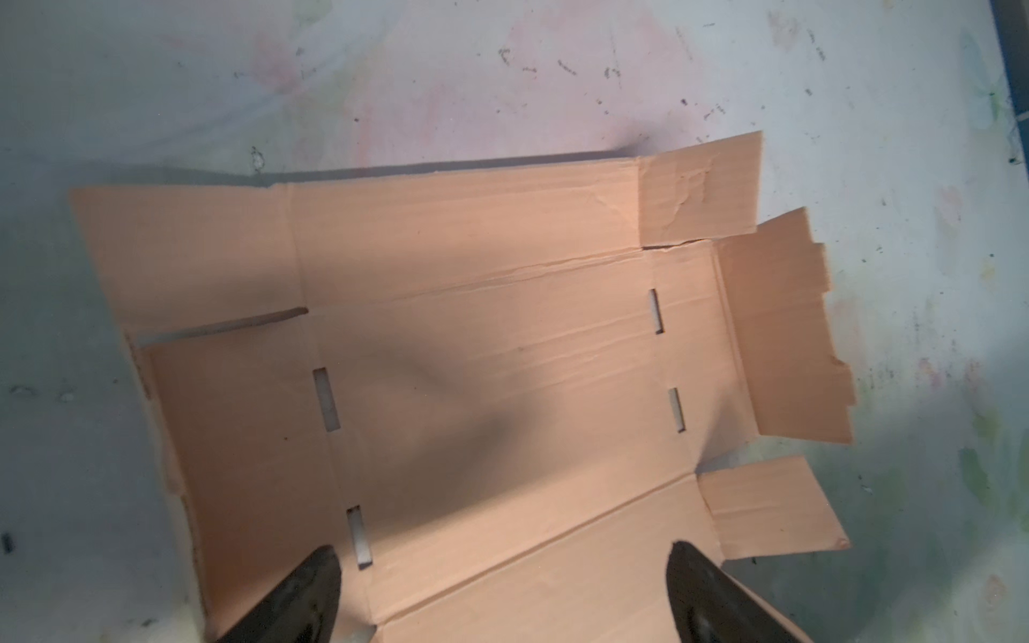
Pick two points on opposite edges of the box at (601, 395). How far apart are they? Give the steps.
Real size ≈ 25.9 cm
Edges: (155, 432), (850, 375)
Size in pixels = √((850 - 155)² + (432 - 375)²) = 697 px
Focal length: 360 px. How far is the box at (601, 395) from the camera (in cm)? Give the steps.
Depth = focal length × real size / size in pixels = 360 × 25.9 / 697 = 13.4 cm
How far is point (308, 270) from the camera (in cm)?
12.3
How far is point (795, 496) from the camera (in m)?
0.161
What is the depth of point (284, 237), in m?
0.120
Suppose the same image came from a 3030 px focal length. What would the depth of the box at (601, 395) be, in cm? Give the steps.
Depth = focal length × real size / size in pixels = 3030 × 25.9 / 697 = 112.6 cm
